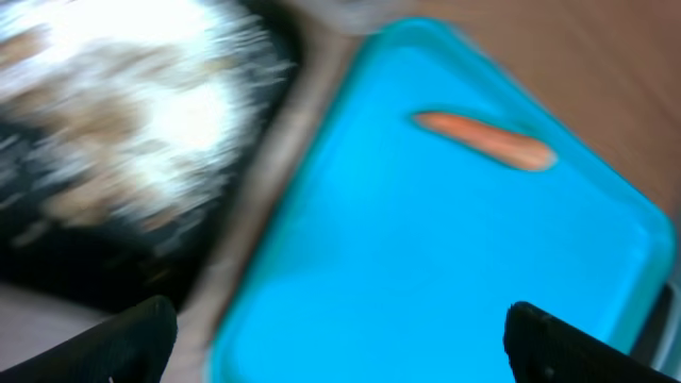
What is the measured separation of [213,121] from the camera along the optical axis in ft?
0.670

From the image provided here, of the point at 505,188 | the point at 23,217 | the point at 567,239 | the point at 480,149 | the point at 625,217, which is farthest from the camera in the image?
the point at 625,217

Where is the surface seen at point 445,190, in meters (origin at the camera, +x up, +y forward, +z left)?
(0.001, 0.274, -0.082)

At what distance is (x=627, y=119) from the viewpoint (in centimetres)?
34.4

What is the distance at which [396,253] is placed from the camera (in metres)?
0.267

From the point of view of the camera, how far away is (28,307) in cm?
19.1

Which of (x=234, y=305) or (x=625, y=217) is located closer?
(x=234, y=305)

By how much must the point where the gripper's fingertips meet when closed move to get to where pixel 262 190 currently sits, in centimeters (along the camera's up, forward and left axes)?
(3.5, 13.1, 5.1)

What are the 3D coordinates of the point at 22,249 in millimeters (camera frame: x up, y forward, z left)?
(-30, 183, 170)

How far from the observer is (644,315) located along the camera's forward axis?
36.8cm

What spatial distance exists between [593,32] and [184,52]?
1.129 ft

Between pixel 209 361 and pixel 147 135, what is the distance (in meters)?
0.152

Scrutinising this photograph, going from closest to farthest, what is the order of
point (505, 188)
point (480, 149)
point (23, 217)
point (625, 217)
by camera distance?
point (23, 217) → point (480, 149) → point (505, 188) → point (625, 217)

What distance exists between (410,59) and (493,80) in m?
0.069

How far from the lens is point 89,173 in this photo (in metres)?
0.184

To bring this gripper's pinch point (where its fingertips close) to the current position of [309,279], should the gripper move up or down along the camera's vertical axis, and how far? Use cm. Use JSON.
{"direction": "down", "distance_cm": 2.8}

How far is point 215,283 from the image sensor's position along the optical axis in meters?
0.225

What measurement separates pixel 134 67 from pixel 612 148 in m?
0.412

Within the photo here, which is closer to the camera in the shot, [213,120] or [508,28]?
[213,120]

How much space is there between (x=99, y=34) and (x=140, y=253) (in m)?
0.121

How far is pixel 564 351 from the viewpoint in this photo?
0.071 metres

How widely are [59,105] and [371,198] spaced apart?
0.189m

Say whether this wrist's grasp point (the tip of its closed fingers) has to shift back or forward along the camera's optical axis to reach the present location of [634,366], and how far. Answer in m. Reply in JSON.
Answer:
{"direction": "back", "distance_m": 0.035}

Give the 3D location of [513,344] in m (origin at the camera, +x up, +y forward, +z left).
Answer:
(-0.040, 0.091, -0.046)

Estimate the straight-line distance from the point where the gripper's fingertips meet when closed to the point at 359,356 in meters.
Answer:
0.199

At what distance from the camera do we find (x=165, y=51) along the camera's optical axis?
7.35 inches

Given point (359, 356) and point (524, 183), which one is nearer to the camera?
point (359, 356)
